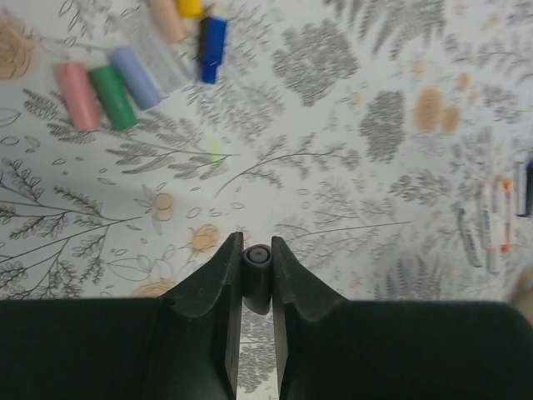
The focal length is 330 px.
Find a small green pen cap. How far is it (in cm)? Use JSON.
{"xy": [104, 77], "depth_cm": 15.5}
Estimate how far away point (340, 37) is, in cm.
23.0
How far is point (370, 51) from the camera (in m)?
0.248
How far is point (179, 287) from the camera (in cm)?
8.7
